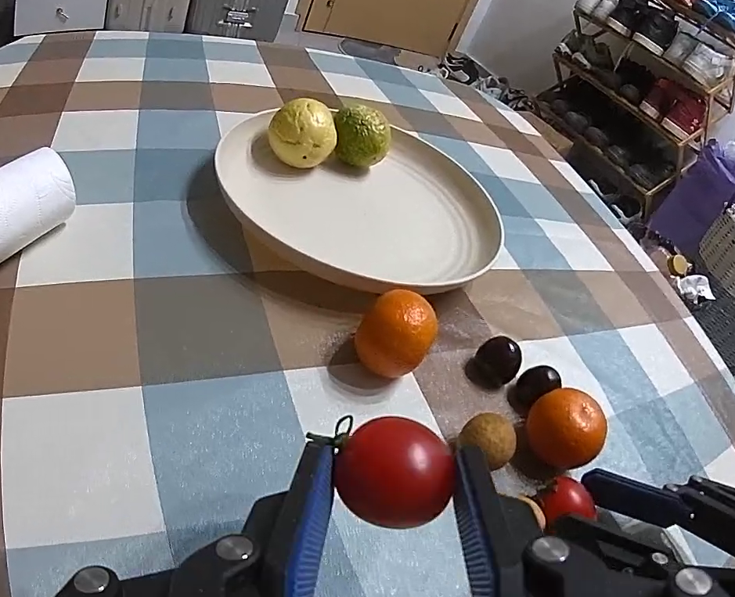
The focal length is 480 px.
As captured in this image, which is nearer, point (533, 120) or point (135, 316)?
point (135, 316)

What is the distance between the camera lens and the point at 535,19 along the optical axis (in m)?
2.017

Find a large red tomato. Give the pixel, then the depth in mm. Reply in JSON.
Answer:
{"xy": [396, 483], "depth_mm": 107}

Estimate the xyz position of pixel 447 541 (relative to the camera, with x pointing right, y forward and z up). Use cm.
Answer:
(3.3, 18.2, -10.2)

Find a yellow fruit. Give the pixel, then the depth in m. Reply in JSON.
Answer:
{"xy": [302, 131], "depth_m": 0.304}

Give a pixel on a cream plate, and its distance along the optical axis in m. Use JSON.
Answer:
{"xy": [359, 233], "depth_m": 0.305}

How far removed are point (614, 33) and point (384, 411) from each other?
5.745 ft

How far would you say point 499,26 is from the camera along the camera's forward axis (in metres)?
2.241

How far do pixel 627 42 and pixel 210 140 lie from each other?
168.7 cm

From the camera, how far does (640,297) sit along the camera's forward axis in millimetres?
393

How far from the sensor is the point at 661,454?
26.0 centimetres

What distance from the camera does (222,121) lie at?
1.183 feet

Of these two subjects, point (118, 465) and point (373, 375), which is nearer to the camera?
point (118, 465)

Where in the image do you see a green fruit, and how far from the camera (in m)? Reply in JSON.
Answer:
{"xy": [363, 135], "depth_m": 0.330}

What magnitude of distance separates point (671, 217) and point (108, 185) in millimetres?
1544

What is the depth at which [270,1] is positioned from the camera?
4.821ft

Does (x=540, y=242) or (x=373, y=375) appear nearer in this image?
(x=373, y=375)

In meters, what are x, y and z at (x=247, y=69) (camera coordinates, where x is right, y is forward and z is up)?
(-0.126, 0.452, 0.240)

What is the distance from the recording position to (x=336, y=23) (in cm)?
213.8

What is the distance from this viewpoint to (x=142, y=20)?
4.387 feet

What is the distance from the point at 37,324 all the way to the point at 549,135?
5.597 ft
